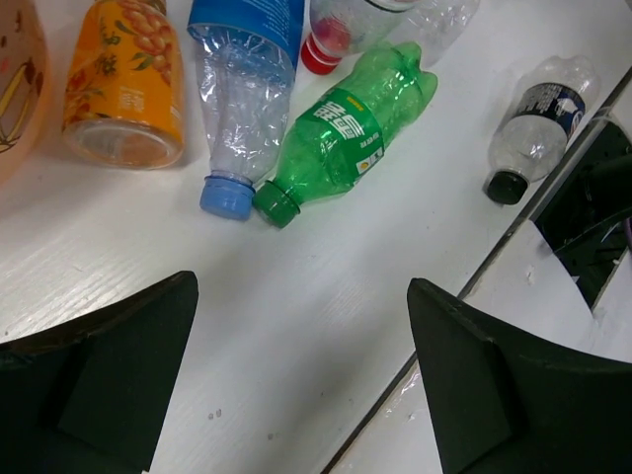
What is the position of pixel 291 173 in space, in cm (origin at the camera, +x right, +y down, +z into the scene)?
(-1.6, -4.5, 25.8)

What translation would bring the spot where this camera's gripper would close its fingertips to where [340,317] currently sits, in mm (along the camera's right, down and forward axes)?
(24, 40, 137)

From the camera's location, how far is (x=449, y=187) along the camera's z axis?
1.142 ft

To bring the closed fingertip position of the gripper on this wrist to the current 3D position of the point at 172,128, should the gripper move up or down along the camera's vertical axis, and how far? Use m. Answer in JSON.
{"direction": "up", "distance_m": 0.078}

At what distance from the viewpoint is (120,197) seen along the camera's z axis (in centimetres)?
24.2

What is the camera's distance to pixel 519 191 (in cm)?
33.9

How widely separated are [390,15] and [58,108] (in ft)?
0.686

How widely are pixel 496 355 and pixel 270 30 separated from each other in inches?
9.44

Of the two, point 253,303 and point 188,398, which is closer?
point 188,398

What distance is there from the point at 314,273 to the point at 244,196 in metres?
0.078

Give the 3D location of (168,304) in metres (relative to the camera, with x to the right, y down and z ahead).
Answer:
(-0.048, 0.021, 0.124)

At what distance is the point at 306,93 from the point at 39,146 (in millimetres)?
186

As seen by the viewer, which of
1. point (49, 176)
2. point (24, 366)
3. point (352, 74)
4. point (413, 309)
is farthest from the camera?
point (352, 74)

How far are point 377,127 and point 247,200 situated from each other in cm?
9.8

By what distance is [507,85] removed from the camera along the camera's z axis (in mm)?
402

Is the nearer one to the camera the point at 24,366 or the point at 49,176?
the point at 24,366

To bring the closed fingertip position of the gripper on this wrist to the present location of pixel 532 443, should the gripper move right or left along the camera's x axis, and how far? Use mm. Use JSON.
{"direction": "right", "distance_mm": 43}

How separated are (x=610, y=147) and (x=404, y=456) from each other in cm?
41.5

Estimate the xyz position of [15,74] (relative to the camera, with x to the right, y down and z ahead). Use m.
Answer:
(-0.137, -0.076, 0.175)

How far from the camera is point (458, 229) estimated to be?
34.4 cm

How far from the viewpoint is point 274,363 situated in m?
0.262

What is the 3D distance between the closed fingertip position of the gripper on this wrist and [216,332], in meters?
0.125

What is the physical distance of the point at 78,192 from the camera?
0.766 feet

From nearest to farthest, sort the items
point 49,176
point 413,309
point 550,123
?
point 413,309, point 49,176, point 550,123

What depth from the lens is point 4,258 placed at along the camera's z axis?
8.41 inches

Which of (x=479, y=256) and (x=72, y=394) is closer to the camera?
(x=72, y=394)

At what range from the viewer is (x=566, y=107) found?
34.2cm
